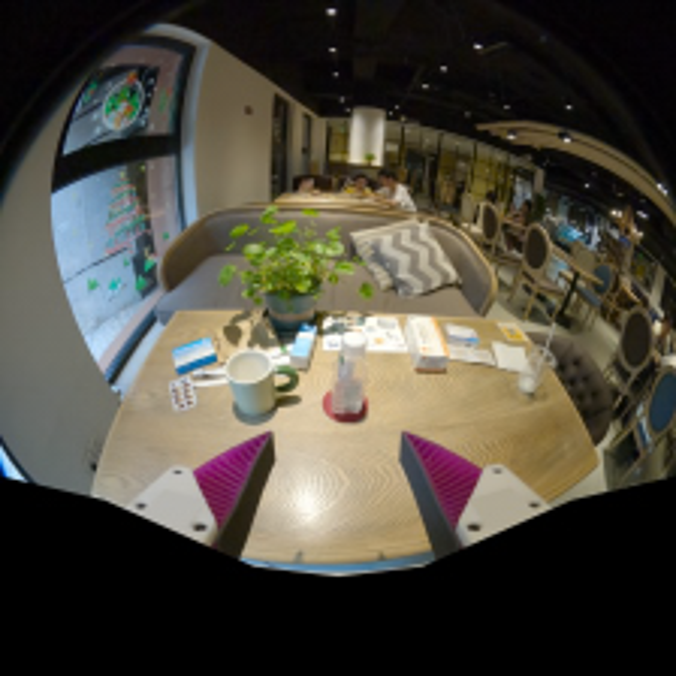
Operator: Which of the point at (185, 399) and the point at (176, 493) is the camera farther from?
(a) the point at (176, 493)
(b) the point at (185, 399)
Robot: b
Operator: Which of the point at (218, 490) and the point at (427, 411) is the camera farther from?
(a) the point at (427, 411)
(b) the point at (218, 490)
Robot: a
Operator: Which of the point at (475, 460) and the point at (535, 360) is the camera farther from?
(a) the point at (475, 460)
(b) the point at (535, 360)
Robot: b
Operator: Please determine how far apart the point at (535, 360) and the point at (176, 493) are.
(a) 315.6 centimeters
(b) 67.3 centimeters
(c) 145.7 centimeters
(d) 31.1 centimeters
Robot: b
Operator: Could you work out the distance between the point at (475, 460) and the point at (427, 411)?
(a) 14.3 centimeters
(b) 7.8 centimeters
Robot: a
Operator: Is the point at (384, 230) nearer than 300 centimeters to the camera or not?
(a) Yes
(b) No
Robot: a
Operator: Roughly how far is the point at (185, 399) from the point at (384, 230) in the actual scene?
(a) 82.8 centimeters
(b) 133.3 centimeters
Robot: b
